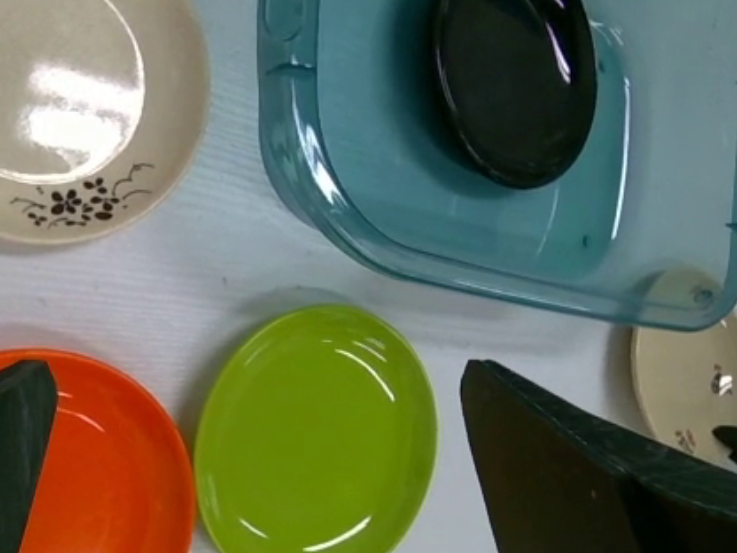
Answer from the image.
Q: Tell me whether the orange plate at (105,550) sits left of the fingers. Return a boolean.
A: True
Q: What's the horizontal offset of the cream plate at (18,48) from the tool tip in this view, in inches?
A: Maybe 4.1in to the left.
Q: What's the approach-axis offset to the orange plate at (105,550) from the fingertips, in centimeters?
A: Around 2.9cm forward.
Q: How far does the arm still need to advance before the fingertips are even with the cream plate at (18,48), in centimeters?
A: Close to 18.6cm.
